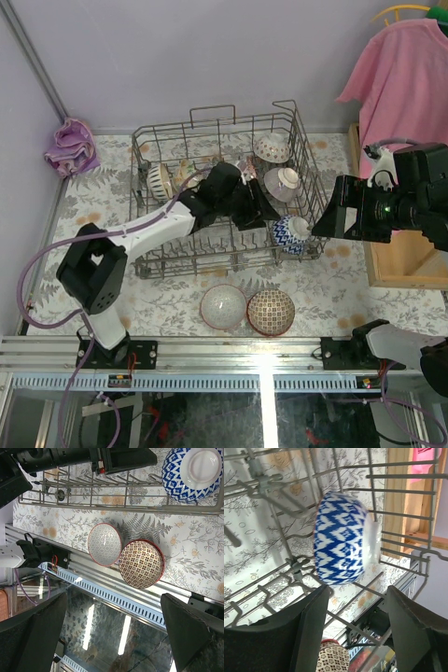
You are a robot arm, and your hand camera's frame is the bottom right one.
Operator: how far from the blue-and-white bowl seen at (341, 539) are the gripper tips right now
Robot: Approx. 2in.
